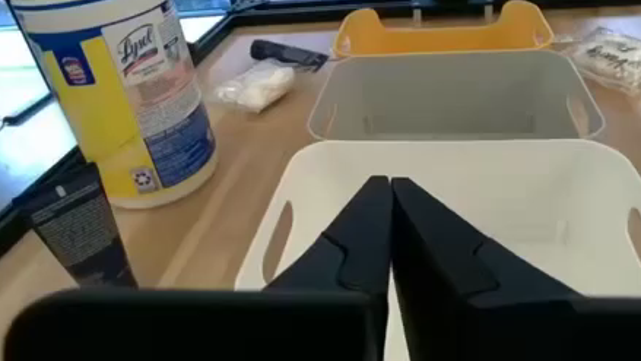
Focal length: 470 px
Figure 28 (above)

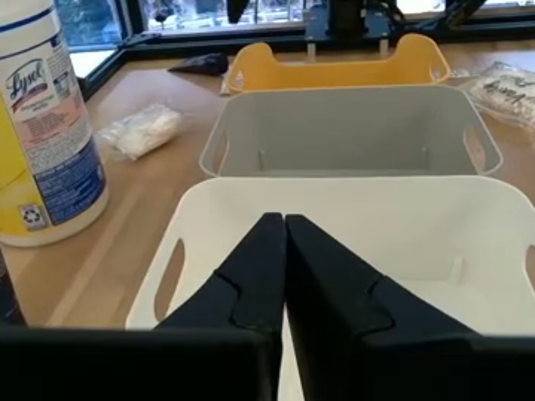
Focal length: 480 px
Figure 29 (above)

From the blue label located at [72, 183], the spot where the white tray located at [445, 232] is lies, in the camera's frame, 260 mm right, 22 mm down and 105 mm back.
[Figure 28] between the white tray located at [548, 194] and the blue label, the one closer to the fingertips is the white tray.
